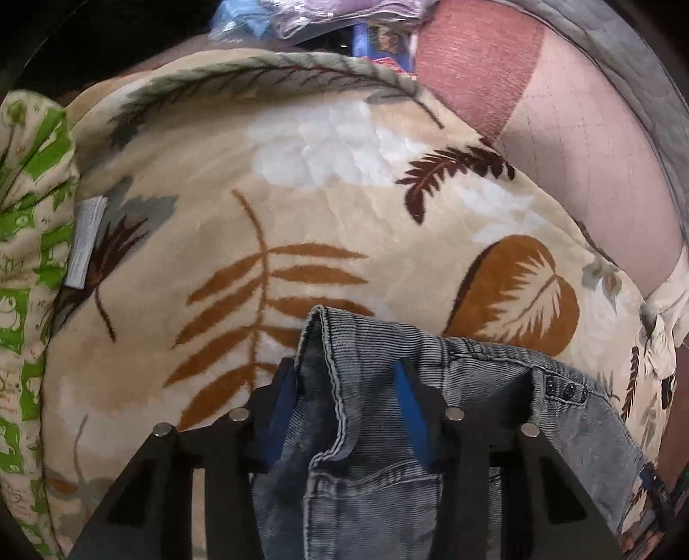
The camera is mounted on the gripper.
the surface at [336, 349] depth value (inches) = 4.6
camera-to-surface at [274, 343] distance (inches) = 5.0
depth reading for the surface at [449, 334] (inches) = 6.0
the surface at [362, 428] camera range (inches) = 4.4
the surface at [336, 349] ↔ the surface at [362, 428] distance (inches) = 1.6
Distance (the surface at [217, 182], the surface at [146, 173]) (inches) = 2.3
